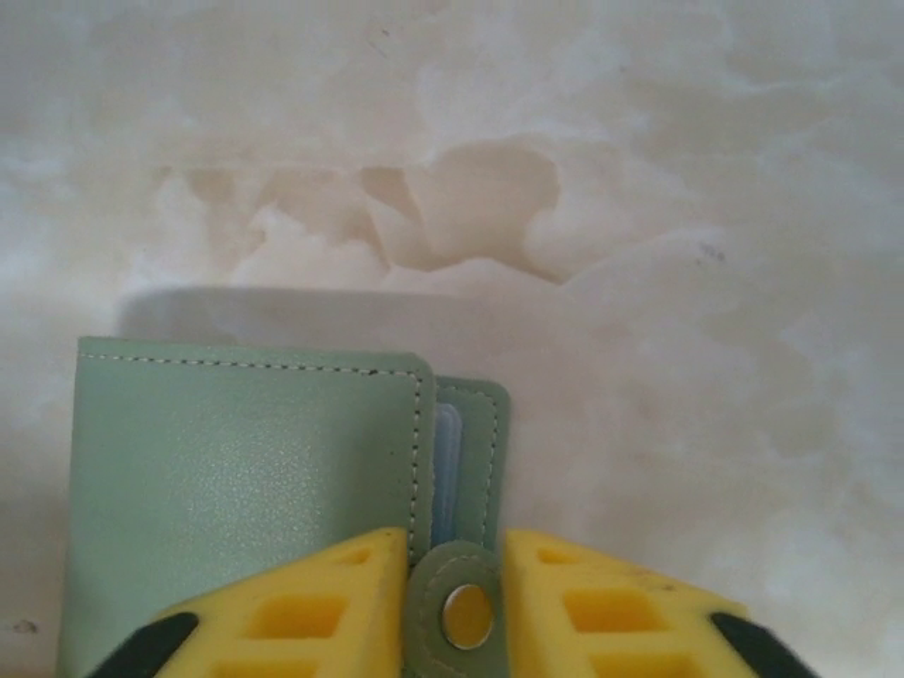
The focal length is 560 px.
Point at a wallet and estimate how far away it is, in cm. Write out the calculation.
Position in the image: (228, 462)
Opposite edges: (71, 507), (496, 529)
Apparent span = √((496 − 71)² + (529 − 507)²) = 426 px
Actual span ≈ 7.9 cm
Distance from the camera = focal length × actual span ÷ apparent span = 560 × 7.9 ÷ 426 = 10.4 cm
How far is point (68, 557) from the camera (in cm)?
10.3
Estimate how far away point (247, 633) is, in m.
0.06
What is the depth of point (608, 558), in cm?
7.8
